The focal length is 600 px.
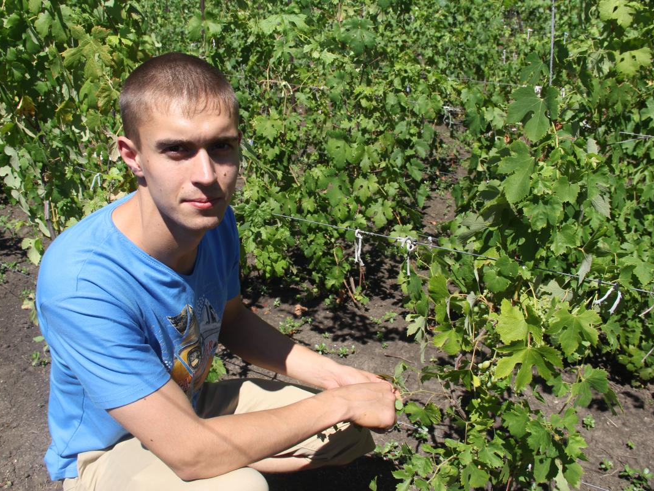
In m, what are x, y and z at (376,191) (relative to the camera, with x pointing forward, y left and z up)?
(4.00, -0.33, 0.36)

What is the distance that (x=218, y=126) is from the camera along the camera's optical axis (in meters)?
1.45

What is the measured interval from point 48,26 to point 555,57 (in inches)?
79.3

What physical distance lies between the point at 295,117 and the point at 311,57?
1.82 ft

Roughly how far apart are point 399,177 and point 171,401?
117 inches

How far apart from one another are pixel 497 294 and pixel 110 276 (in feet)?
4.10

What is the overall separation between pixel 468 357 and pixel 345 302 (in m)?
1.33

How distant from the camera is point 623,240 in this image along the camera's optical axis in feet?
11.9

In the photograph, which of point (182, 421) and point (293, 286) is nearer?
point (182, 421)

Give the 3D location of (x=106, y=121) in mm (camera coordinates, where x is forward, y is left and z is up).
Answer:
(2802, 1025, 577)

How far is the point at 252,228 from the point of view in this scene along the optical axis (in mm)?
3770

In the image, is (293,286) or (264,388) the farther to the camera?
(293,286)

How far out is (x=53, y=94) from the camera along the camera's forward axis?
289 centimetres

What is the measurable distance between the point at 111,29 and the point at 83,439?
196 centimetres

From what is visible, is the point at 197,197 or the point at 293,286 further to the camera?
the point at 293,286

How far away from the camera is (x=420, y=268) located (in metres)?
4.10

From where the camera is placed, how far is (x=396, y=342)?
370 centimetres

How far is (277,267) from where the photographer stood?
3.91 meters

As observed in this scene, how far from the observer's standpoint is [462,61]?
8.27 m

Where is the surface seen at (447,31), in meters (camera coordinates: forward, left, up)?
(8.77, -1.74, 3.09)

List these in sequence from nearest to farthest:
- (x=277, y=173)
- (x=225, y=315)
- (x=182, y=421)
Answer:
(x=182, y=421) < (x=225, y=315) < (x=277, y=173)

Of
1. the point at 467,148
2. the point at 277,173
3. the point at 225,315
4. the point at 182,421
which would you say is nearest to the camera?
the point at 182,421

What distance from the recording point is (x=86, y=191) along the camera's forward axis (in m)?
3.07
